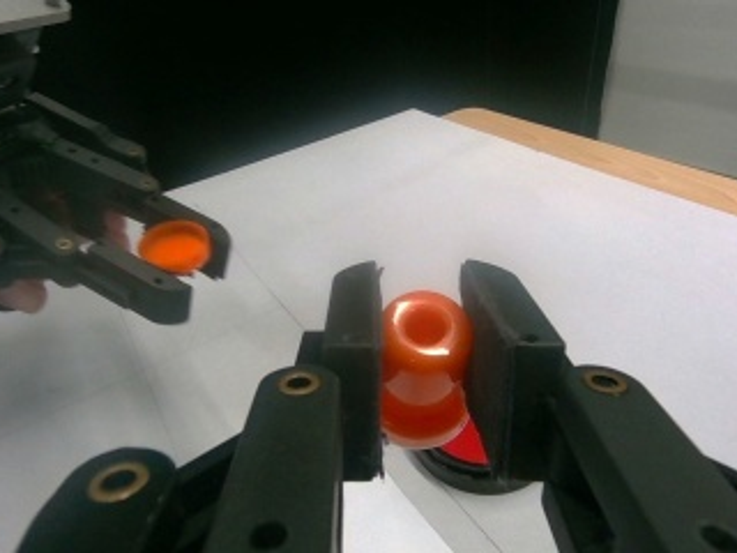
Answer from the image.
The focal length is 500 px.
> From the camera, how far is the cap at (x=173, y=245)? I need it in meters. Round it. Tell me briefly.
The cap at (x=173, y=245) lies at roughly 0.20 meters from the camera.
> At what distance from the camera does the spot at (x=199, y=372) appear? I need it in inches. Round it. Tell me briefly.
The range from the camera to the spot at (x=199, y=372) is 11 inches.
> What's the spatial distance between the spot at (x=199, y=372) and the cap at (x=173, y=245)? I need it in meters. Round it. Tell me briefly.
The estimated distance from the cap at (x=173, y=245) to the spot at (x=199, y=372) is 0.12 meters.
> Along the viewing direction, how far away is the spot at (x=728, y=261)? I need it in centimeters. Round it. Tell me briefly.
The distance from the camera to the spot at (x=728, y=261) is 31 centimeters.
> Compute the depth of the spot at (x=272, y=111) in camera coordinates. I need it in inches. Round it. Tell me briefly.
The spot at (x=272, y=111) lies at roughly 24 inches from the camera.
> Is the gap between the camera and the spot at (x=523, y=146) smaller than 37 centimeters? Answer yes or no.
No.
